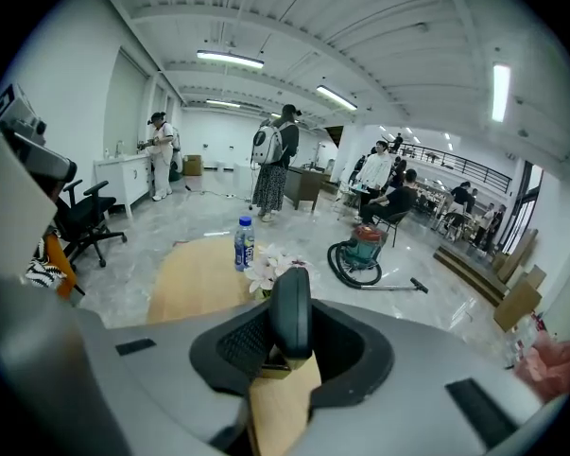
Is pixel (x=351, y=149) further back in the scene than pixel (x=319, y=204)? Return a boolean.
True

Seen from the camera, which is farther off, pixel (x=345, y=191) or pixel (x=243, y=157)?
Pixel (x=243, y=157)

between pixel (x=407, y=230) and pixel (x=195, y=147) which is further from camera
Pixel (x=195, y=147)

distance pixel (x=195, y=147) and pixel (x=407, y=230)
7.65 metres

